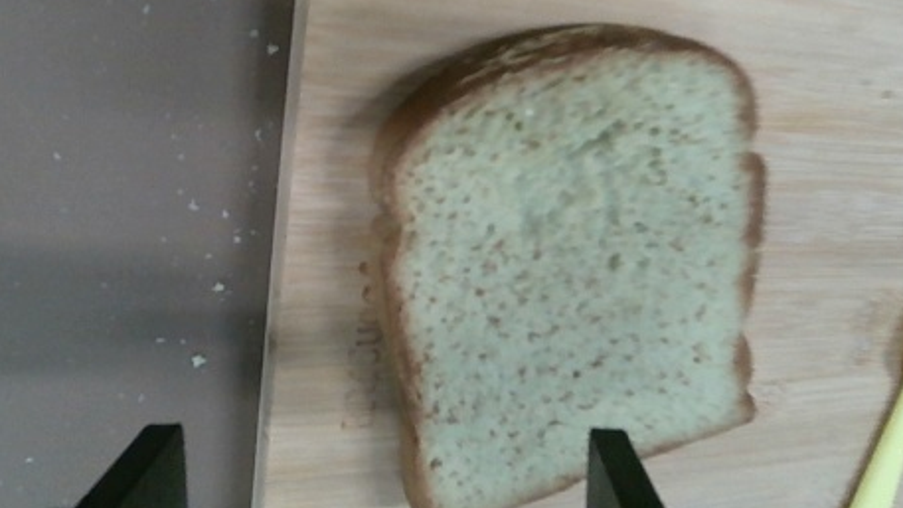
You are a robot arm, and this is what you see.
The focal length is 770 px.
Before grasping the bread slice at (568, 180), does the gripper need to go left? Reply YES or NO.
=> NO.
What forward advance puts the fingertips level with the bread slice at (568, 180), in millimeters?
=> Roughly 31 mm.
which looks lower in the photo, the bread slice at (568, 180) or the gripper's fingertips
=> The gripper's fingertips.
